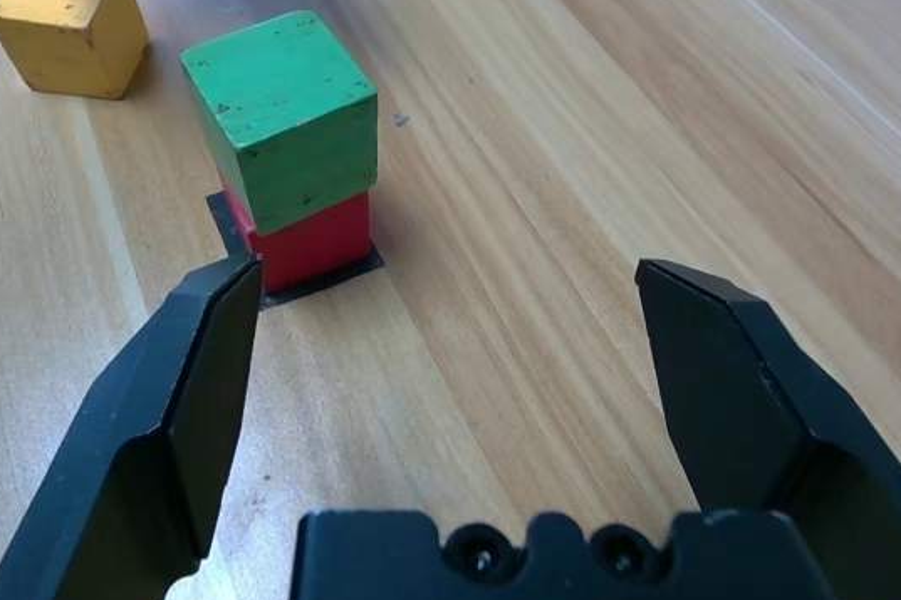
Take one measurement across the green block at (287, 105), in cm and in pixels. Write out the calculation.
True size ≈ 5.4 cm
Edges: (258, 26), (325, 207)
Size in pixels = √((325 − 258)² + (207 − 26)²) = 193 px
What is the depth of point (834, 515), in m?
0.078
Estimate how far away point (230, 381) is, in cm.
10.8
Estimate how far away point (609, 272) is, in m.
0.236
